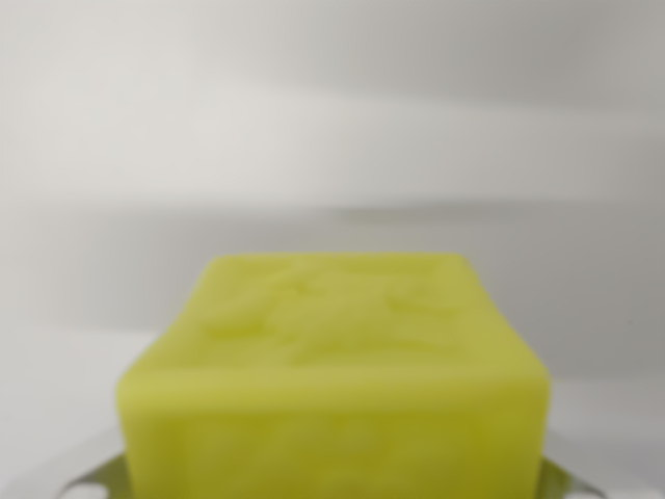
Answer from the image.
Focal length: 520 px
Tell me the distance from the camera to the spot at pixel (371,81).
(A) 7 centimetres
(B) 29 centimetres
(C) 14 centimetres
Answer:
C
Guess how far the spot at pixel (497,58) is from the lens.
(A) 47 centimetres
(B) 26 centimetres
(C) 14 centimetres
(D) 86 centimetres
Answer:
C
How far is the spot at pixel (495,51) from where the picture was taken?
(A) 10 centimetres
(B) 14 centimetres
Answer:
B
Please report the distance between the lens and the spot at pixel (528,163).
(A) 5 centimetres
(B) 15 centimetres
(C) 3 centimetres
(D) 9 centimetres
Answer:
B
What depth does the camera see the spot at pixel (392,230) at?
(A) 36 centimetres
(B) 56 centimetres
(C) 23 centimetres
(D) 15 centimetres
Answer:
D
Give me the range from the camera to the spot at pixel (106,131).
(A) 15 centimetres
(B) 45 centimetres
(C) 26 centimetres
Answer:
A
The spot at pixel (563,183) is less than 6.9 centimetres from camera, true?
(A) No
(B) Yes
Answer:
A
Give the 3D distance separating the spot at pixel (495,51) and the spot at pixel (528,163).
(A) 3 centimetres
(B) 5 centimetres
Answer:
A
